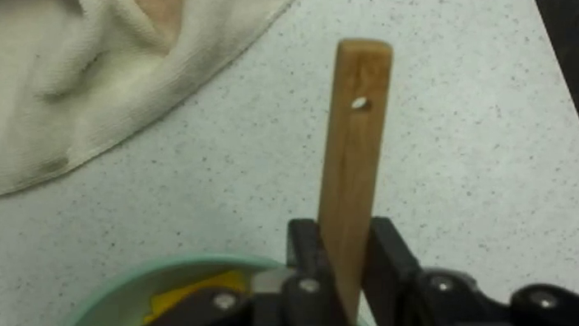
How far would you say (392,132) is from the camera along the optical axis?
0.341 m

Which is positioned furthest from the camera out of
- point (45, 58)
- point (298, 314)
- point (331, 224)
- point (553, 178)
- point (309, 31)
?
point (553, 178)

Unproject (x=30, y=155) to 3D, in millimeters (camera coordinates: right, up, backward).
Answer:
(-140, 4, -314)

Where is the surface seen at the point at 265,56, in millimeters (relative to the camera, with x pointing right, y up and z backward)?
(-14, 58, -328)

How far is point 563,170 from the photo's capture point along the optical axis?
1.154ft

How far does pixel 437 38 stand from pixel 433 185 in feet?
0.264

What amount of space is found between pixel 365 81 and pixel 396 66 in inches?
7.44

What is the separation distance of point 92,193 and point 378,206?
0.162m

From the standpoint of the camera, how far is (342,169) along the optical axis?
0.515 ft

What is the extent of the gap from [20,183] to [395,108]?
8.33 inches

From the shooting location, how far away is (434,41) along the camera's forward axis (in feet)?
1.097

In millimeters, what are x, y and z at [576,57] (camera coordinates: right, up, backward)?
(556, 206, -1255)

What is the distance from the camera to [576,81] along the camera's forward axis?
126.4 cm

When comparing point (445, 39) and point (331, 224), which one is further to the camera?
point (445, 39)

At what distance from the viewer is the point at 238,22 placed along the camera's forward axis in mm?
315

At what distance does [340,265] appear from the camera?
16.2cm

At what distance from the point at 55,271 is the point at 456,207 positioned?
0.233 m

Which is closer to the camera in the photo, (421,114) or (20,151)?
(20,151)

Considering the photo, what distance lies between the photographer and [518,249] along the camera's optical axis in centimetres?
35.7

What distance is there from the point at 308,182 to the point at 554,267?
150 millimetres

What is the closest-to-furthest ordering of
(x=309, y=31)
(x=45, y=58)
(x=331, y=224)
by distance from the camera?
(x=331, y=224), (x=45, y=58), (x=309, y=31)

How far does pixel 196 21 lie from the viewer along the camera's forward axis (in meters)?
0.301

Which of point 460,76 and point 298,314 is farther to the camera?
point 460,76
